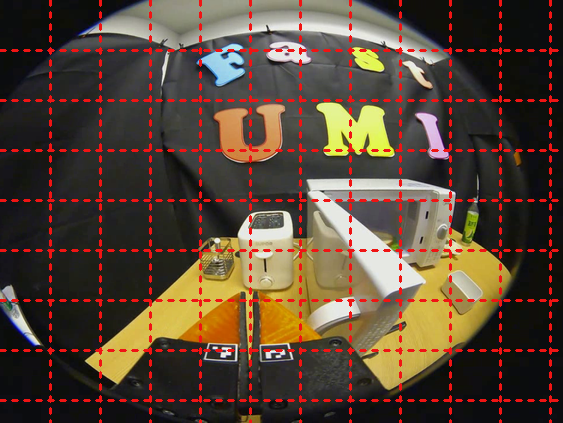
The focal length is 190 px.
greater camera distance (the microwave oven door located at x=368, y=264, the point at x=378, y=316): The microwave oven door located at x=368, y=264.
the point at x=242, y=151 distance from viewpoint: 743 mm.
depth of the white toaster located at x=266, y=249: 383 mm.
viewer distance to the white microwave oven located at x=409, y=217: 450 mm.
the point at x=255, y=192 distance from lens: 778 mm.
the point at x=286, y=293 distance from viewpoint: 403 mm.
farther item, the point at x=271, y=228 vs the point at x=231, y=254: The point at x=231, y=254.
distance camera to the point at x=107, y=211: 454 mm.
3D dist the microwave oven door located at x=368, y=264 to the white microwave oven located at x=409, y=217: 468 mm.
